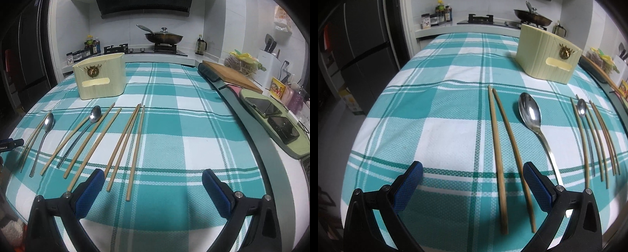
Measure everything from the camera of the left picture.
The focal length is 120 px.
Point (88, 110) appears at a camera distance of 29.7 centimeters.
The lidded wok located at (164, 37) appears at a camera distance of 66.9 centimeters.
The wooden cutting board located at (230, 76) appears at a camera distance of 35.6 centimeters.
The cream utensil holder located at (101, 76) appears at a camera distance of 29.3 centimeters.
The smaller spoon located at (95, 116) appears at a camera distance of 25.9 centimeters.
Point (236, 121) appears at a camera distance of 27.7 centimeters.
